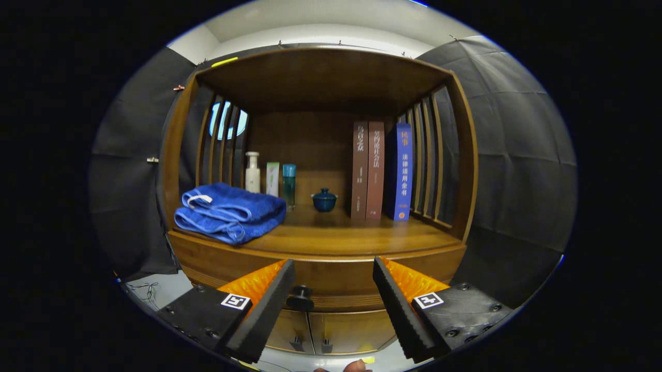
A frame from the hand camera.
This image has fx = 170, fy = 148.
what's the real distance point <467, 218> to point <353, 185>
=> about 0.264 m
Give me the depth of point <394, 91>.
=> about 0.341 m
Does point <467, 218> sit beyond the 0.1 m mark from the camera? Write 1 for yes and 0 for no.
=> 1
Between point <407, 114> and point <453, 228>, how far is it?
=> about 0.402 m
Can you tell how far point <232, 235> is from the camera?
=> about 0.197 m
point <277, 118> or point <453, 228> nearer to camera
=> point <453, 228>
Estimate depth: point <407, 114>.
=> about 0.439 m
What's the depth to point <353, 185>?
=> about 0.398 m
